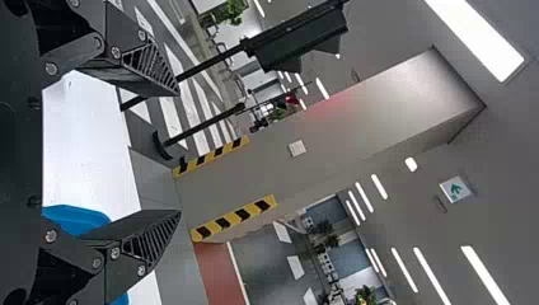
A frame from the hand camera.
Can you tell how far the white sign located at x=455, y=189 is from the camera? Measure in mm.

2919 mm

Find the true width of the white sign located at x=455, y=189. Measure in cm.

23.4 cm

